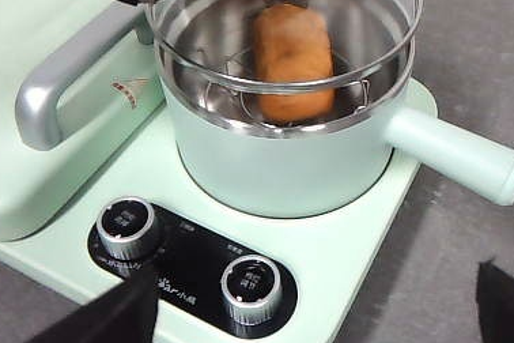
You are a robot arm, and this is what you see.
I'm aiming for the orange-brown potato at (293, 41): left or right from here?
left
The distance from the gripper fingertips to the pot at (268, 168) is what? Roughly is fine.
23 centimetres
How far is the orange-brown potato at (293, 41) in front of your fingers, counting only the gripper's forward direction? Roughly is fine.
26 centimetres
